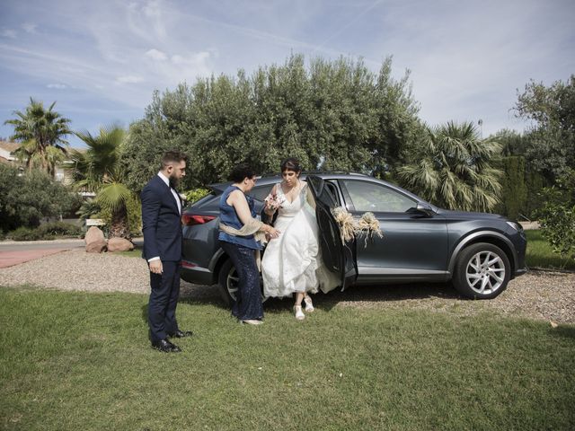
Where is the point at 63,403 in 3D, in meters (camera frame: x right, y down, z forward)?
(-1.65, 1.38, 3.13)

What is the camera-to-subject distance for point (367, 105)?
37.4 ft

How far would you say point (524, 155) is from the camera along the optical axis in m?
22.5

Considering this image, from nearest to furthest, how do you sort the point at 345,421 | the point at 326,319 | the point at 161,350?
the point at 345,421 → the point at 161,350 → the point at 326,319

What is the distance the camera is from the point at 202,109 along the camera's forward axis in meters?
11.6

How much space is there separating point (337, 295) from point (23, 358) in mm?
3881

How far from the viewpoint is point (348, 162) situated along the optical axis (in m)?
11.0

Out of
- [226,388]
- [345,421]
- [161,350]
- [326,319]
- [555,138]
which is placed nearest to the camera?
[345,421]

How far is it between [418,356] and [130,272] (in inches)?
272

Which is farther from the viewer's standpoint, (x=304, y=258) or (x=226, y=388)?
(x=304, y=258)

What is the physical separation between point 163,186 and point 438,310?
363 centimetres

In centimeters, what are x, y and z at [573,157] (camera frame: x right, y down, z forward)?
(1426, -289, 2120)

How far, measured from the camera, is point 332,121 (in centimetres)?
1059

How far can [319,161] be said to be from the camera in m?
11.0

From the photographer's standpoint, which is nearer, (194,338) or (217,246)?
(194,338)

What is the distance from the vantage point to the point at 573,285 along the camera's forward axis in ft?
20.4

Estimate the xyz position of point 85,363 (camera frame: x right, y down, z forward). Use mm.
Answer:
(-1845, 1352, 3891)

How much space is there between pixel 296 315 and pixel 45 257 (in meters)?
9.79

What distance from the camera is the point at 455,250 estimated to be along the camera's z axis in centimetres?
564

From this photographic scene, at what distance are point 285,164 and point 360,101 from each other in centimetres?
702

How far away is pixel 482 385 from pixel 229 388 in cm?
193

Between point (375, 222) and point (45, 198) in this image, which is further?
point (45, 198)

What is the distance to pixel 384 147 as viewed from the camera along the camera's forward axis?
1240cm
